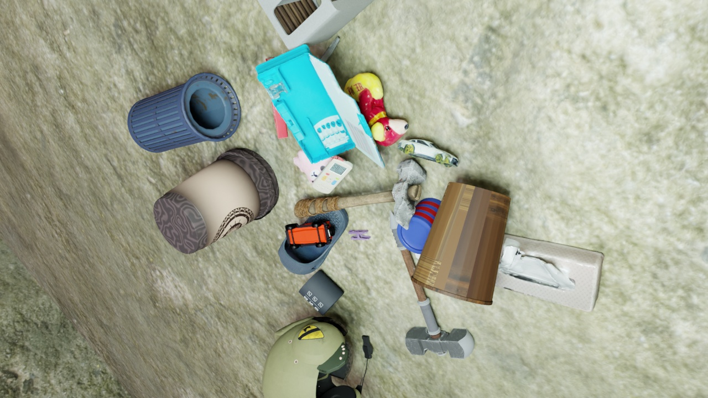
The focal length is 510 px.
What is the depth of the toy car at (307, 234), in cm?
103.1
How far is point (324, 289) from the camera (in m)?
1.140
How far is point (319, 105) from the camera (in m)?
0.808
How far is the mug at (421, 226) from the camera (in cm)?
91.3
